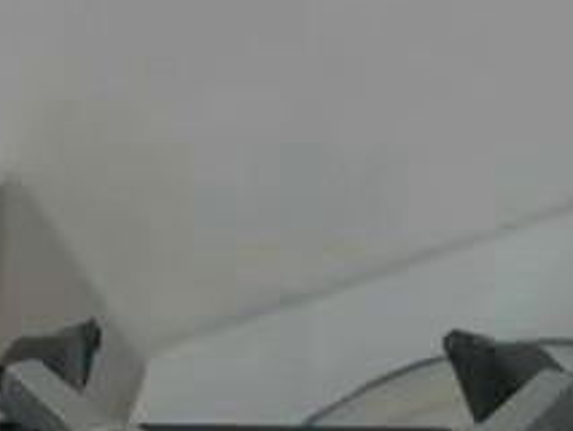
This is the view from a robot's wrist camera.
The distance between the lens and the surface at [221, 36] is 0.715 metres.
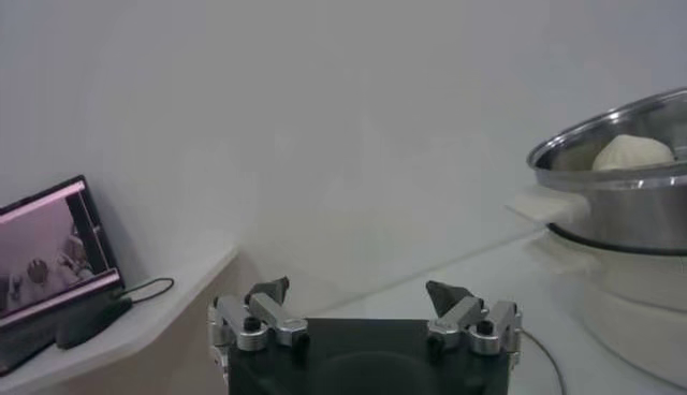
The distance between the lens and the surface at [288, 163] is 0.712 metres.
